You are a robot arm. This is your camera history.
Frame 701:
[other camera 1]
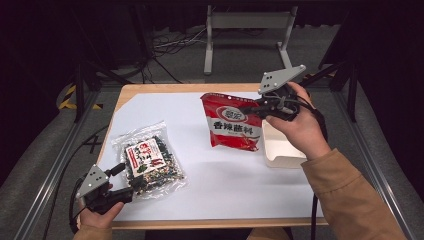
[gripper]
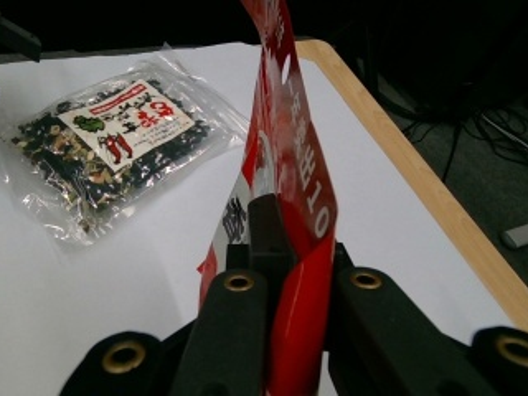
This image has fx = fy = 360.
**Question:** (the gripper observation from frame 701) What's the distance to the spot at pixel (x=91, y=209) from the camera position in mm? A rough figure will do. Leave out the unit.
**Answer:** 351

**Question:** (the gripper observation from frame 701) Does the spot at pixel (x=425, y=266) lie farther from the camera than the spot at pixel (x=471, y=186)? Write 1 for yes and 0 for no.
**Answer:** 0

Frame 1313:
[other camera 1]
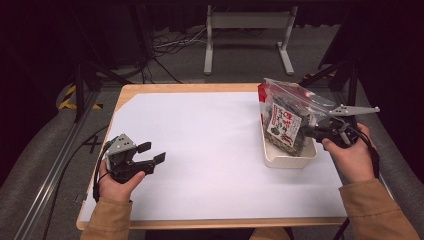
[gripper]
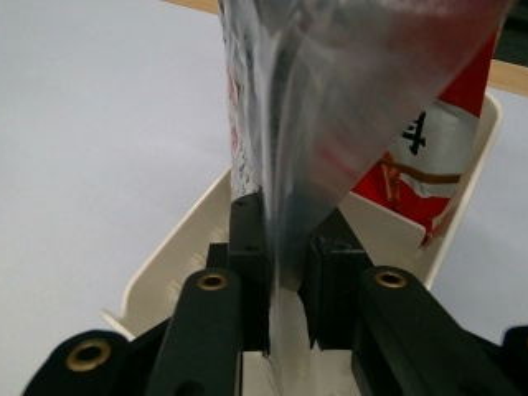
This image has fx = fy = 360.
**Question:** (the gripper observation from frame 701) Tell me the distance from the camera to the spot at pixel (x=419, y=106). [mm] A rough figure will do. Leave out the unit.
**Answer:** 1678

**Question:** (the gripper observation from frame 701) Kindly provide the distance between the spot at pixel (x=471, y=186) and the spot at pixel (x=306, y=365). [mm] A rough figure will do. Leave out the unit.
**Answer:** 1672

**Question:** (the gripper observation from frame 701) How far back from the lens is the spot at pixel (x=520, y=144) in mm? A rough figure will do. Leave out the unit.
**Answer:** 1719

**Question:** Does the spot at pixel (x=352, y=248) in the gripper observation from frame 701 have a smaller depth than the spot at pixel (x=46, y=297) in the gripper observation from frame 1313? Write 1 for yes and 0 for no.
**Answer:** 0

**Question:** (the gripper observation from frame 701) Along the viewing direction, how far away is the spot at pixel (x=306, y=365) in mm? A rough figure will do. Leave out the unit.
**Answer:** 66

